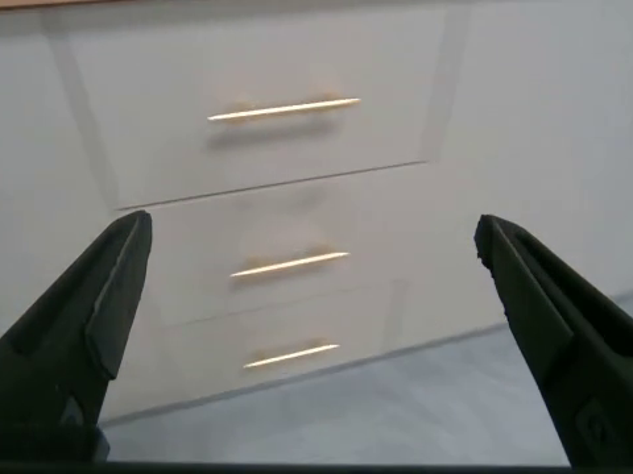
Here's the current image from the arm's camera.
(1) Give me the depth of the surface at [478, 356]. Reply in plain English.
Solution: The distance from the camera to the surface at [478, 356] comes out to 981 mm.
(2) Which of the surface at [281, 128] and the surface at [384, 203] is the camera farther from? Reply in plain English.
Solution: Of the surface at [281, 128] and the surface at [384, 203], the camera is farther from the surface at [384, 203].
(3) How far from the camera would you say the surface at [216, 290] is? Reply in plain English.
Solution: The depth of the surface at [216, 290] is 657 mm.
(4) Assess if the surface at [343, 165] is at a larger distance from the camera than the surface at [119, 421]. Write 1 for yes and 0 for no.
Solution: 0
(5) i need the depth for the surface at [239, 352]
Reply in plain English.
Solution: The surface at [239, 352] appears at a camera distance of 783 mm.
